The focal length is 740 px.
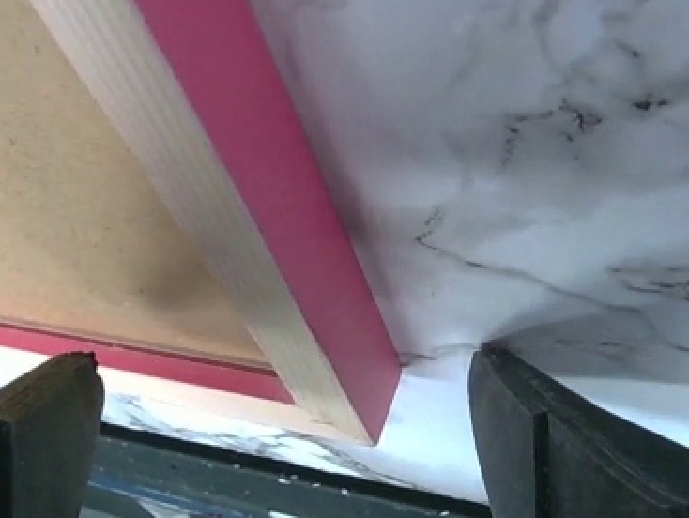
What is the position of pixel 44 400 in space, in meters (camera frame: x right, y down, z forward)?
(-0.046, 0.022, 0.111)

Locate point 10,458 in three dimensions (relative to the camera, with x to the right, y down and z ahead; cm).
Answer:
(-4.6, 2.7, 9.8)

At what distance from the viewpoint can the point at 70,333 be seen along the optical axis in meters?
0.189

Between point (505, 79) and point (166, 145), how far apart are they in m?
0.044

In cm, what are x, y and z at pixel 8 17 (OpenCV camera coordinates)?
(-4.6, -3.3, 10.0)

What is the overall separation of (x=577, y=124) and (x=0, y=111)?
8.9 cm

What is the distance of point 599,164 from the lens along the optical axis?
0.331 feet

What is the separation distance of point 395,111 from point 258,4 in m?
0.024

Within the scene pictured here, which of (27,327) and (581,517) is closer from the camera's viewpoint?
(581,517)

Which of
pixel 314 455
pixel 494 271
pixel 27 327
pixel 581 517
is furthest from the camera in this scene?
pixel 314 455

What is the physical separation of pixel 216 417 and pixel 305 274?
0.425 feet

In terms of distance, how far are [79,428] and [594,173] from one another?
0.095 meters

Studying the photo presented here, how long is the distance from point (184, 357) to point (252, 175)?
0.083m

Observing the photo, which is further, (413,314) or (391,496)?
(391,496)

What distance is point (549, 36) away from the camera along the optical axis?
0.088m

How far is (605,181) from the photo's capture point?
10.3 centimetres

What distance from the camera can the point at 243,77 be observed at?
98 mm

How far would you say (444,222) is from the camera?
12.1 centimetres

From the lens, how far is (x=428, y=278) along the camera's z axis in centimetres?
13.5

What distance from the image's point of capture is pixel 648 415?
148mm

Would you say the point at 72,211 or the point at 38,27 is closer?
the point at 38,27

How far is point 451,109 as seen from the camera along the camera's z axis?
4.01 inches

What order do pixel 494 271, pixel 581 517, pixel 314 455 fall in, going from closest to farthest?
pixel 581 517, pixel 494 271, pixel 314 455
